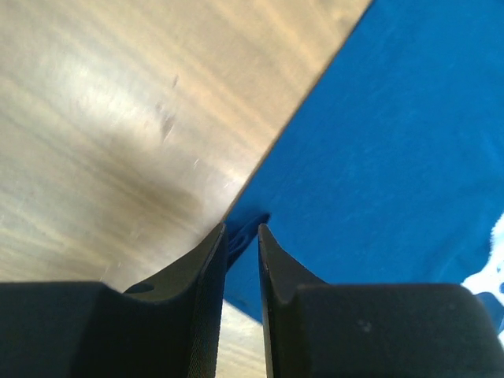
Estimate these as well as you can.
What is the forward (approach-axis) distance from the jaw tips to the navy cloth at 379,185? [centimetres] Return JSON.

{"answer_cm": 8.0}

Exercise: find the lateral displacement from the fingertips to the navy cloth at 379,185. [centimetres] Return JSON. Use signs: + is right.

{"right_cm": 10.6}

